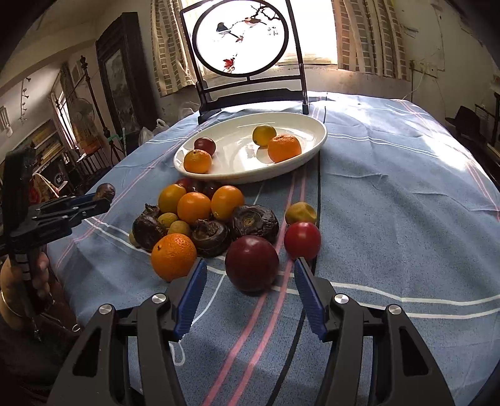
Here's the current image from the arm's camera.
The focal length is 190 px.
**Question:** Reading across the image the way English is read, which one comes later, the red fruit near column 252, row 261 or the orange near column 174, row 254?
A) the red fruit B) the orange
**Answer:** A

**Question:** An arm moving in from the image's right side grabs the first object it reaches horizontally. Which is it, the red fruit near column 252, row 261 or the orange near column 174, row 254?
A) the orange B) the red fruit
**Answer:** B

